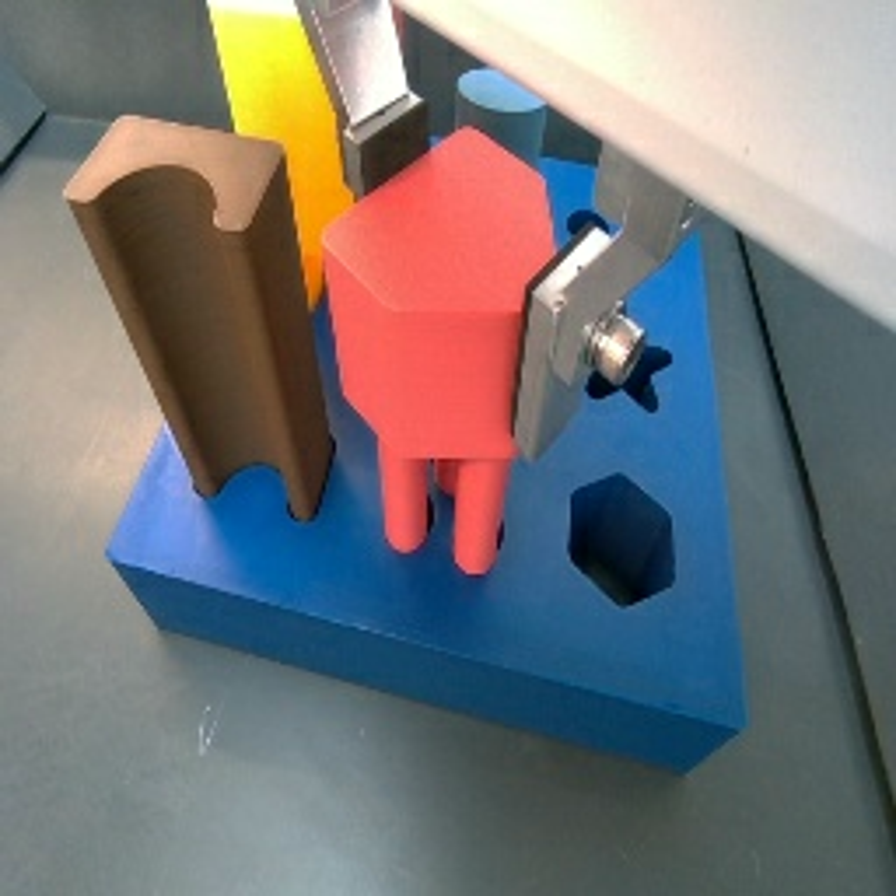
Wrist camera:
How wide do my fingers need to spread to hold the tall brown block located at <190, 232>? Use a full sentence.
The tall brown block located at <190, 232> is approximately 52 mm in width.

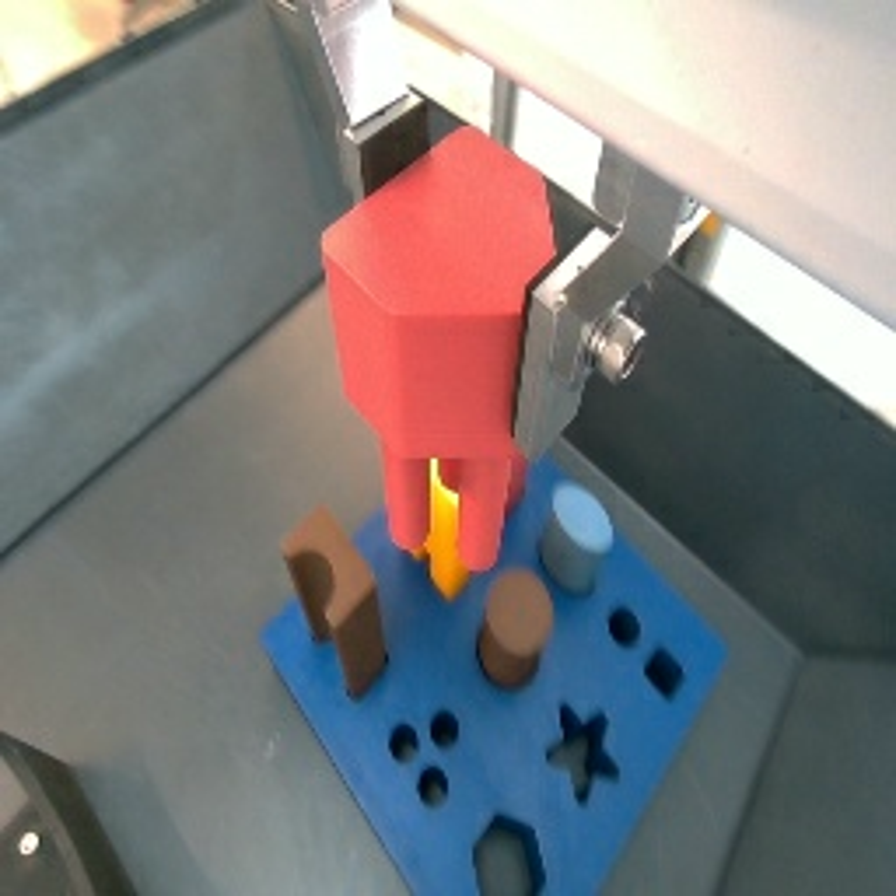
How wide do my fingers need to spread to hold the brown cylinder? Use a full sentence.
The brown cylinder is approximately 37 mm in width.

